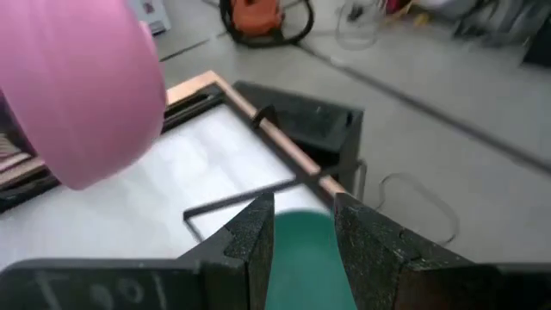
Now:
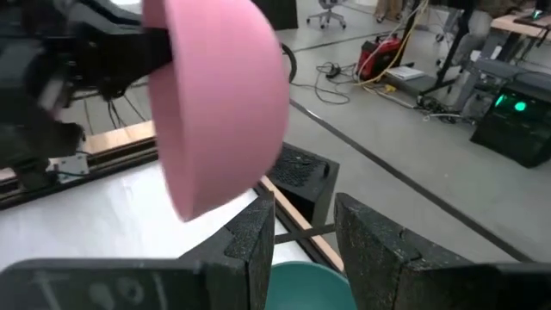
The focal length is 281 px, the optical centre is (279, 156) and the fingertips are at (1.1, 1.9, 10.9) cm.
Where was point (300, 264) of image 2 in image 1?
[307, 212]
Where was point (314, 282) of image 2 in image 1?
[321, 230]
